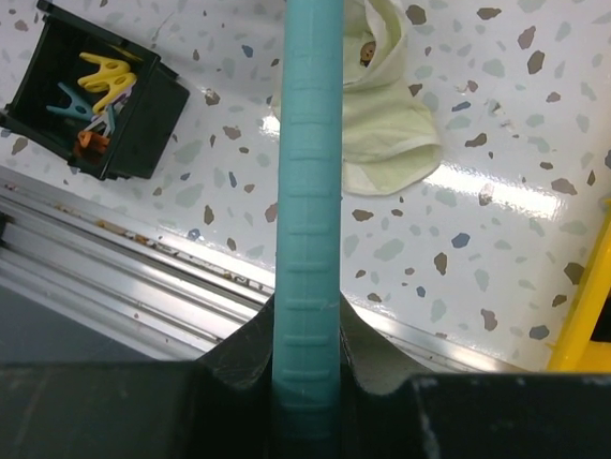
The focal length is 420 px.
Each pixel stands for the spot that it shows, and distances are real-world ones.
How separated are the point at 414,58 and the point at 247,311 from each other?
0.284m

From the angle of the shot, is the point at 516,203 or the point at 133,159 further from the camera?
the point at 133,159

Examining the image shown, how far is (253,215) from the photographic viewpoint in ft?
1.365

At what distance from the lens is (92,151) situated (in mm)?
409

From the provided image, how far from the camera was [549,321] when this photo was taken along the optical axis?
13.68 inches

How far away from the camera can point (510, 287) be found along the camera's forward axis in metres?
0.356

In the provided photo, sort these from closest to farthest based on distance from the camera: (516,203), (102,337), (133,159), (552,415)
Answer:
(552,415)
(516,203)
(133,159)
(102,337)

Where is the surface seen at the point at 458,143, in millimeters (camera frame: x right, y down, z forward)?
(135, -76, 372)

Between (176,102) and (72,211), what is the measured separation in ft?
0.575

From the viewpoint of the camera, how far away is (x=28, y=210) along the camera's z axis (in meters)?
0.484

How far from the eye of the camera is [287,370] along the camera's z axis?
0.071 meters

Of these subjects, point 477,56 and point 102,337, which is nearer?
point 477,56

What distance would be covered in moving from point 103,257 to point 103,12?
0.270m

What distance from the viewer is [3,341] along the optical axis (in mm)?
480

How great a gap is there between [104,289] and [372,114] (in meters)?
0.330

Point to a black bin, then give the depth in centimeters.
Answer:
(149,122), 39.8 centimeters

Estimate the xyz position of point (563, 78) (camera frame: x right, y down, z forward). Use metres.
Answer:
(0.218, -0.128, 0.353)

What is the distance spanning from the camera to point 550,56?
356 millimetres

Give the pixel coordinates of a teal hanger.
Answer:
(309,193)
